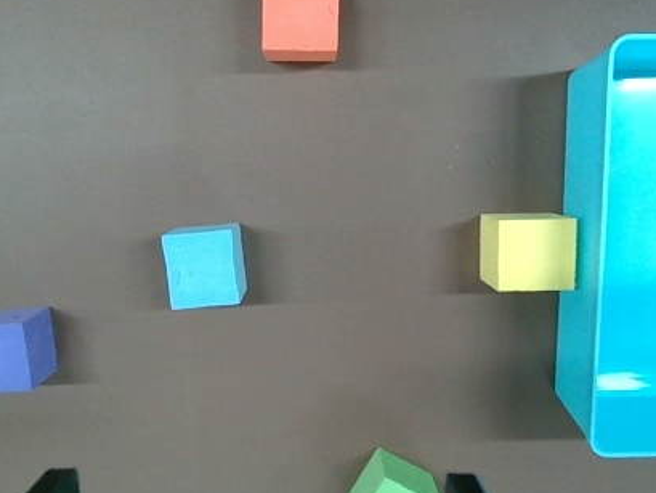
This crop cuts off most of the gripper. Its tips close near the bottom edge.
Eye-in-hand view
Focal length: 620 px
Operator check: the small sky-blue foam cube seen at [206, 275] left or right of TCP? Left for the small sky-blue foam cube seen at [206, 275].
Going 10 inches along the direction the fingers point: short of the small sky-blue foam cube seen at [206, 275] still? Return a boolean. True
